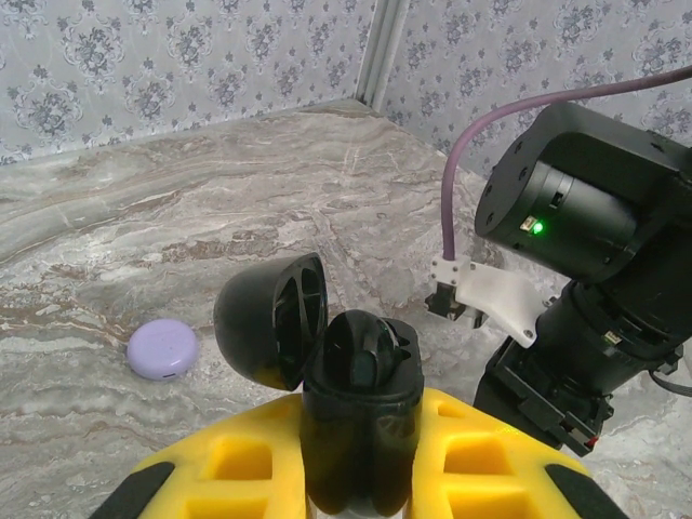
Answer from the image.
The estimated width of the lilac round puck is 0.049 m.
